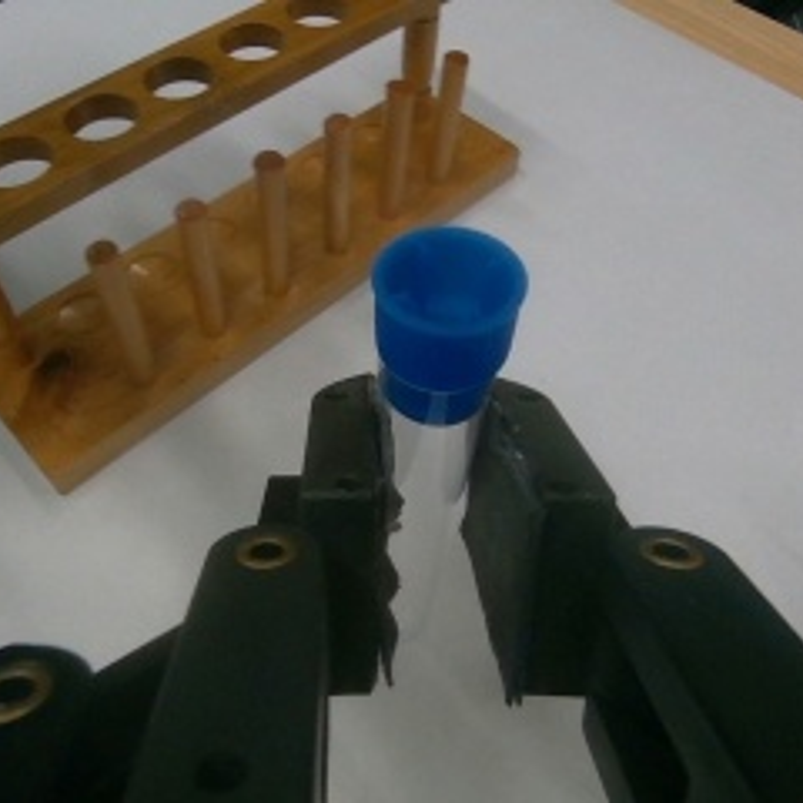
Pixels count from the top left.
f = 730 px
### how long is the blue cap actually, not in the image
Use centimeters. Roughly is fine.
2 centimetres.

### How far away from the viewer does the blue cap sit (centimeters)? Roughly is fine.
7 centimetres.

